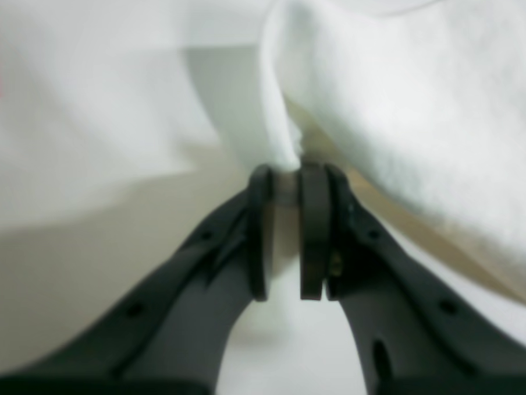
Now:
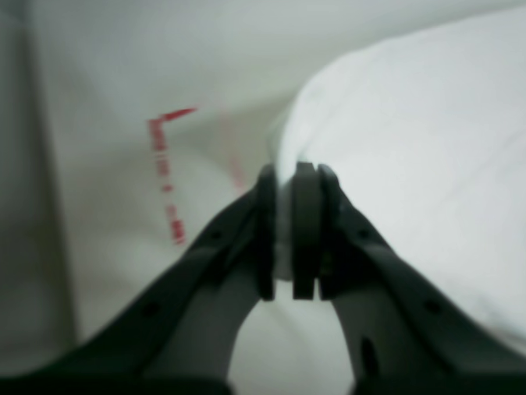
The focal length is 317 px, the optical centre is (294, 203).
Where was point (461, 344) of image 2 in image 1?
on the gripper
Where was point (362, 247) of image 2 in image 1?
on the gripper
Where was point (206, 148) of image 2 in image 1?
out of view
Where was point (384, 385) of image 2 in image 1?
on the gripper
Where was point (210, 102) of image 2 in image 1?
out of view
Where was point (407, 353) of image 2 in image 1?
on the gripper
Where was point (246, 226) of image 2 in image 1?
on the gripper
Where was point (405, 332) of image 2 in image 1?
on the gripper
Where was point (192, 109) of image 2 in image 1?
out of view
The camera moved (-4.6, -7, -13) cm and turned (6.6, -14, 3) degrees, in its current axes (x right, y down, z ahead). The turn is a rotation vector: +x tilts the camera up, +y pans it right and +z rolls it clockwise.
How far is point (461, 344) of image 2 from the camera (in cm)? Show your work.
In image 1: it moves with the camera, so can't triangulate
Depth by eye ≈ 5.4 cm
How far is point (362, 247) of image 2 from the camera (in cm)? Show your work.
In image 1: it moves with the camera, so can't triangulate
Depth by eye ≈ 7.9 cm
